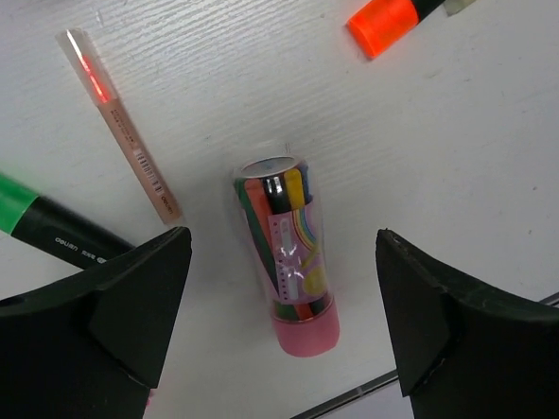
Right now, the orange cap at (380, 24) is 13.5 centimeters from the gripper tips.
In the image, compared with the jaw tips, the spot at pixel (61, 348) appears lower.
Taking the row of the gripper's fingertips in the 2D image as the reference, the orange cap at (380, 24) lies above it.
